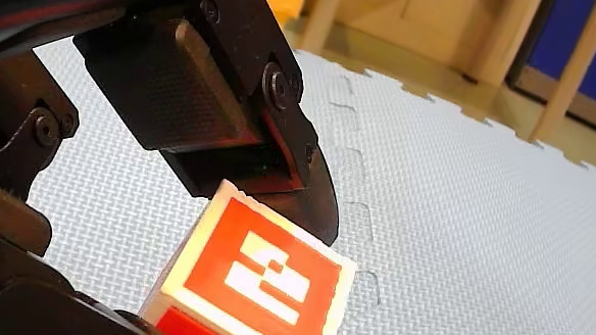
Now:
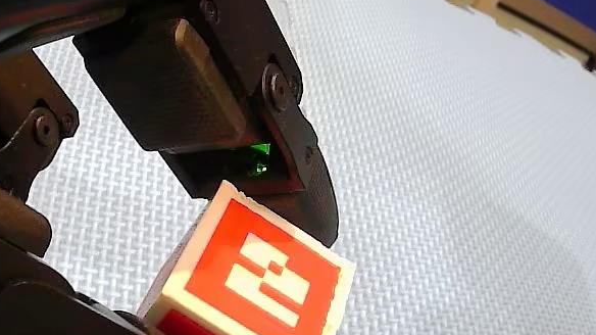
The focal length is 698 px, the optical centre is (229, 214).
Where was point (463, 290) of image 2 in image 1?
out of view
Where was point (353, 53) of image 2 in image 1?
[423, 206]
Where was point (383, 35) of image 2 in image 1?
[453, 182]
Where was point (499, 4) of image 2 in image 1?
[567, 113]
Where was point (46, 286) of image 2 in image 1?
on the gripper
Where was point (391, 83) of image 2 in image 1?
[459, 238]
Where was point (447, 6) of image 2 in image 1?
[517, 142]
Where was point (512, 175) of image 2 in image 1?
[570, 328]
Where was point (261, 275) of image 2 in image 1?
moved
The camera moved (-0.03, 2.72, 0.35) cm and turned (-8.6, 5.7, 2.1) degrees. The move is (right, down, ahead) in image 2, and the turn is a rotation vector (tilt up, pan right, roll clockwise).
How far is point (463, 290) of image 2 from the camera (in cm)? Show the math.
Same point in image 1: out of view, so can't triangulate
Estimated depth ≈ 27.0 cm
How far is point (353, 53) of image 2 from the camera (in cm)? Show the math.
Same point in image 1: (423, 206)
Lens distortion: too large to triangulate
Estimated depth ≈ 39.0 cm
